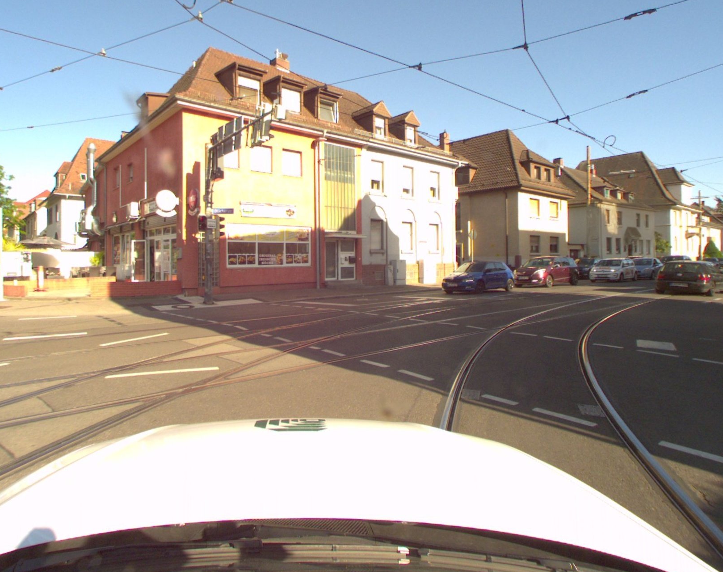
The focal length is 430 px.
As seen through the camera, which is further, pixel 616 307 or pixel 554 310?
pixel 616 307

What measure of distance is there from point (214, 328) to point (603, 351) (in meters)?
7.12

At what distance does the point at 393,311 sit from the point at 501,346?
4.99 m

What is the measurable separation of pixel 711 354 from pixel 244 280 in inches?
569

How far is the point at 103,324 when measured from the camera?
9971 millimetres

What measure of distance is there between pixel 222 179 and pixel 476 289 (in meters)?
11.5

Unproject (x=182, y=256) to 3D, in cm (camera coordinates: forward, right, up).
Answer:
(1591, -700, 110)

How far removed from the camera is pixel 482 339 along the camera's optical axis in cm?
862

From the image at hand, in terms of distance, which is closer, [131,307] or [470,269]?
[131,307]

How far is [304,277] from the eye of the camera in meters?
20.3

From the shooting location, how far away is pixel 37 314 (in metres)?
11.8

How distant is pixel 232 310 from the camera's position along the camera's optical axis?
1321 centimetres

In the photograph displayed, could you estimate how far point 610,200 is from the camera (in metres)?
47.1

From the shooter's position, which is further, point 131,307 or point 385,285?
point 385,285

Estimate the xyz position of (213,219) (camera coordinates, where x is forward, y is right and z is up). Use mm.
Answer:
(16771, -6075, 2639)

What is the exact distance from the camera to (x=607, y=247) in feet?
159

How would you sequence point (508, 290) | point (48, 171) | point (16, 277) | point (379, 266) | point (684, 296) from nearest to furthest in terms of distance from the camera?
point (16, 277), point (684, 296), point (508, 290), point (379, 266), point (48, 171)

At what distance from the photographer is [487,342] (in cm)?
831

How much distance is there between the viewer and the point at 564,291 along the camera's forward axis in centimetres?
2049

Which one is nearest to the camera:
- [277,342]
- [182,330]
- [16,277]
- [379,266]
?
[277,342]

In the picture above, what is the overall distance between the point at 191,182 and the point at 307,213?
5959 millimetres

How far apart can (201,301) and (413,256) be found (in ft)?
47.1

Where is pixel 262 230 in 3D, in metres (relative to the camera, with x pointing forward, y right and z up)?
(18.60, -4.44, 2.42)
